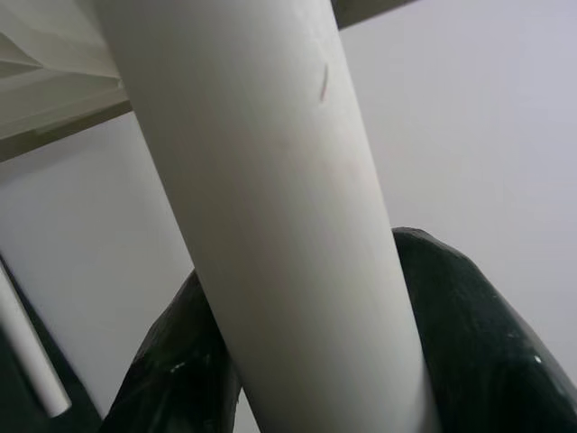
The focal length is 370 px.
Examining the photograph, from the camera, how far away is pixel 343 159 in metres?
0.06

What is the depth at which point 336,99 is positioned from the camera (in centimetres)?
5.6

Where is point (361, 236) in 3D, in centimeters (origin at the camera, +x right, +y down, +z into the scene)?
(1.1, 0.4, 5.7)

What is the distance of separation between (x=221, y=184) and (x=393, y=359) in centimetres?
3.9

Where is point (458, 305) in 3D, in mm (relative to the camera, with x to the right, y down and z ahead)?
(29, 16, 61)

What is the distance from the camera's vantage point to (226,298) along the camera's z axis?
2.33 inches

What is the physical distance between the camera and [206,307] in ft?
0.22

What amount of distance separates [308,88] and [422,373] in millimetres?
51

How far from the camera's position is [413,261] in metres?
0.07

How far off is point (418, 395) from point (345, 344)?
0.059ft

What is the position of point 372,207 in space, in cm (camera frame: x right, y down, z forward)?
(1.4, -0.1, 5.9)

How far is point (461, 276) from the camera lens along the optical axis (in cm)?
6.5

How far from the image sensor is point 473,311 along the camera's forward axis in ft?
0.19

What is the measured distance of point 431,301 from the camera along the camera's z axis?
2.52 inches

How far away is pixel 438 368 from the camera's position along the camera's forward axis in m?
0.06

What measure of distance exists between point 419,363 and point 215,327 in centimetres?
3.6

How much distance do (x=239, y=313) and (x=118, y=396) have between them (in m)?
0.02
